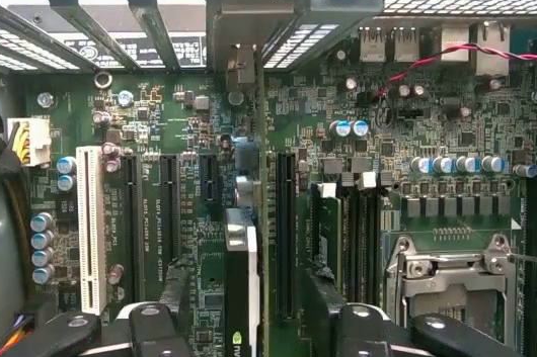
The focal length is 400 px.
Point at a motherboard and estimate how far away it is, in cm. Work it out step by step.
Position in the image: (392, 191)
Edge pixels: (39, 233), (524, 194)
Apparent size = sqrt((524 - 39)**2 + (233 - 194)**2) = 487 px
True size ~ 26.9 cm
Depth = focal length * true size / apparent size = 400 * 26.9 / 487 = 22.1 cm
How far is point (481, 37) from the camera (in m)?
0.189
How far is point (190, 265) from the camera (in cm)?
21.6
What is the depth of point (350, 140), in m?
0.218
